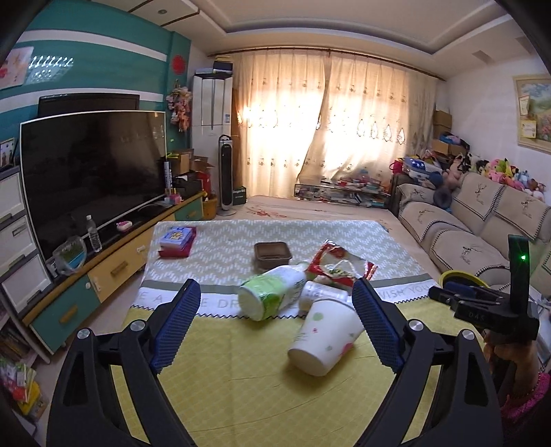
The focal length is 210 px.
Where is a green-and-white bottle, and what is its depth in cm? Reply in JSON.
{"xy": [271, 292], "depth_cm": 27.3}
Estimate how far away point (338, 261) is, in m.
0.34
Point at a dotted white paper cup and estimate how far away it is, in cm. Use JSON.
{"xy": [323, 337], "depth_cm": 19.5}
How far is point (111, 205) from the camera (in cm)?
129.0
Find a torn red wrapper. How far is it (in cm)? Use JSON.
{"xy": [334, 264], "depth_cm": 33.0}
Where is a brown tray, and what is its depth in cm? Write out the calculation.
Location: (273, 254)
Edges: (254, 258), (291, 255)
Apparent size = sqrt((291 - 254)^2 + (258 - 255)^2) = 37 px
Actual size ≈ 7.3 cm
Distance = focal length * actual size / apparent size = 210 * 7.3 / 37 = 41.4 cm
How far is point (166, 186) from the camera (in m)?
1.85
